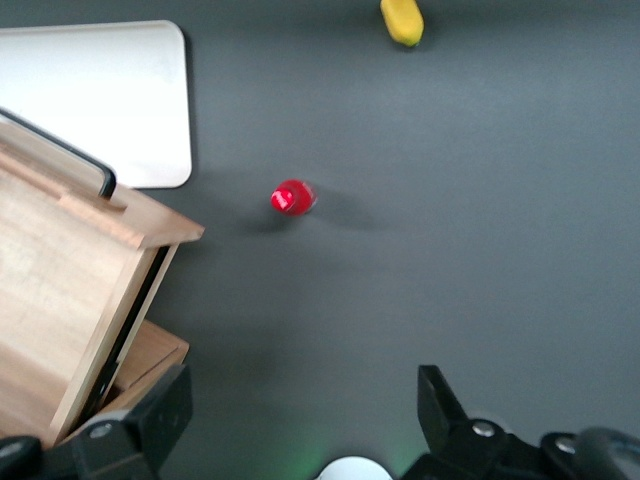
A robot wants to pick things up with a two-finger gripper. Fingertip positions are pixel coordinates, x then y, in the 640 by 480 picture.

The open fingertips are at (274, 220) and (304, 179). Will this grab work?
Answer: Yes

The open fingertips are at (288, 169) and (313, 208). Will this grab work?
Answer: No

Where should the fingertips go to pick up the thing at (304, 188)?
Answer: [[287, 178], [295, 219]]

